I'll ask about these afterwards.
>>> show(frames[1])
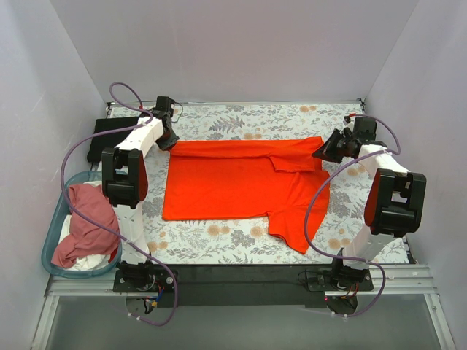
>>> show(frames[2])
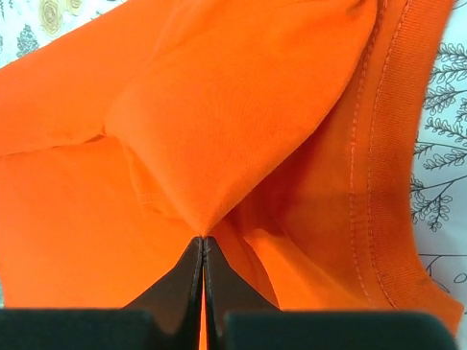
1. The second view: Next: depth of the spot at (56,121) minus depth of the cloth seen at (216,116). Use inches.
Estimated 6.6 inches.
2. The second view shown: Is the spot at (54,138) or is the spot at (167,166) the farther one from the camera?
It's the spot at (54,138).
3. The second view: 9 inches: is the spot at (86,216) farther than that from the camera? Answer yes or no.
Yes.
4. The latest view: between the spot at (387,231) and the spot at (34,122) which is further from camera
The spot at (34,122) is the farther one.
